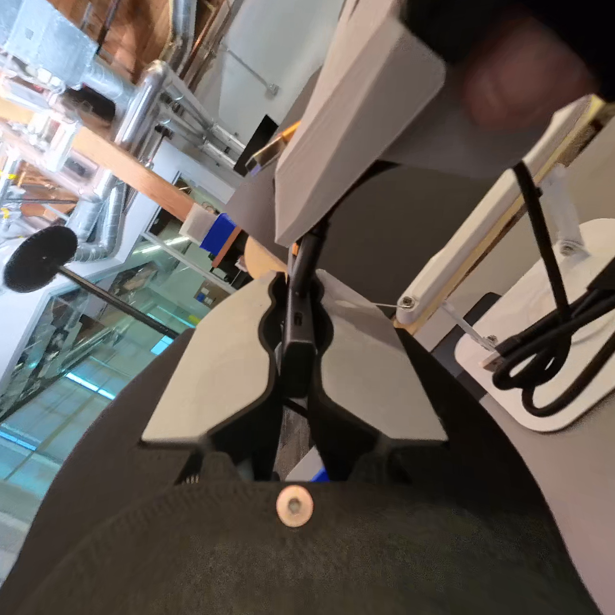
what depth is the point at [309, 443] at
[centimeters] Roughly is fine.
205 cm
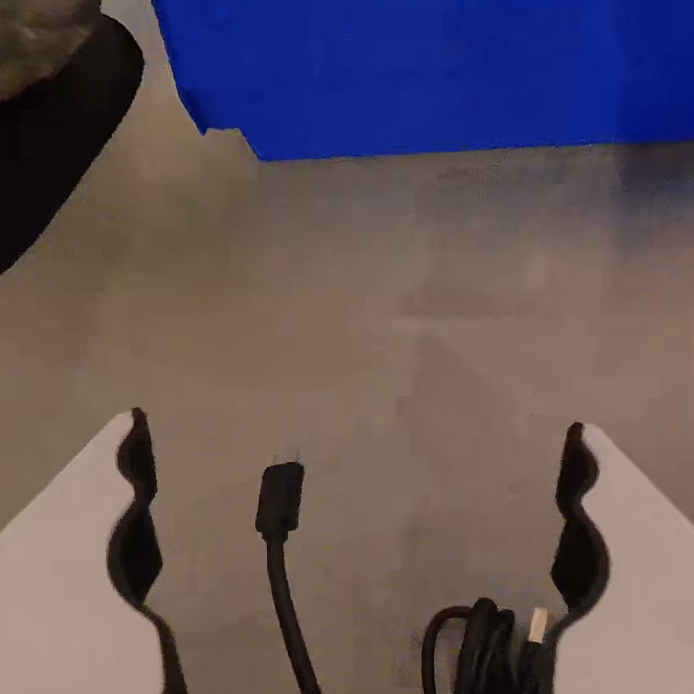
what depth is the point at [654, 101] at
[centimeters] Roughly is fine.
30 cm
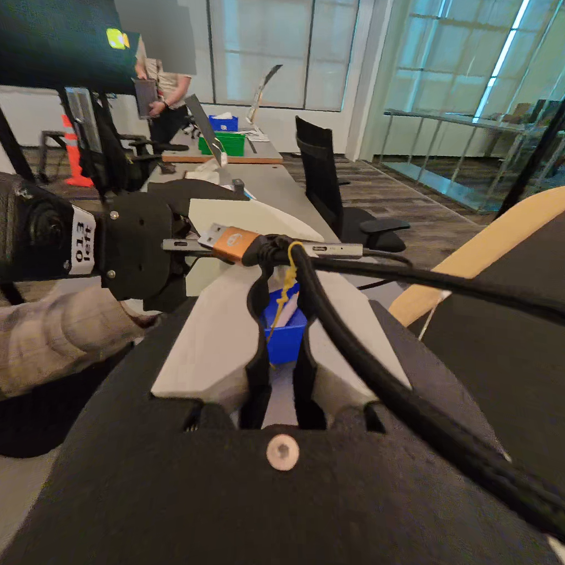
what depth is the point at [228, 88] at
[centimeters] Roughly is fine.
415 cm
